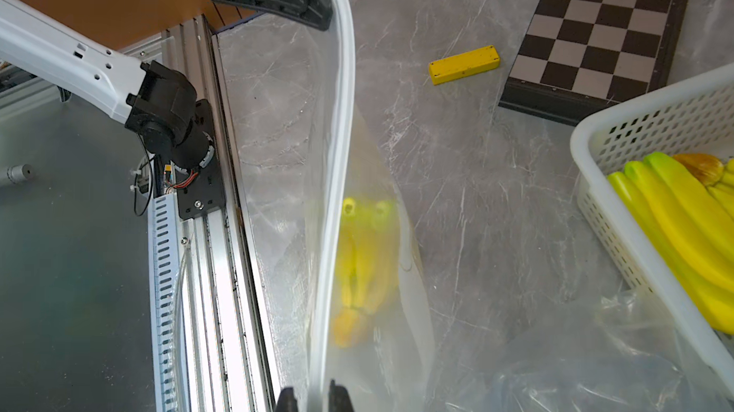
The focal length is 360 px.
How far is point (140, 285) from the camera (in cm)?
49.6
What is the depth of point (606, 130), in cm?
34.1
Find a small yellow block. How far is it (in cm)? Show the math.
Location: (465, 64)
Opposite edges: (430, 74), (498, 55)
Apparent size = √((498 - 430)² + (74 - 55)²) = 71 px
Actual size ≈ 9.6 cm
Depth = focal length × actual size / apparent size = 360 × 9.6 / 71 = 48.7 cm
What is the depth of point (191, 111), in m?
0.480
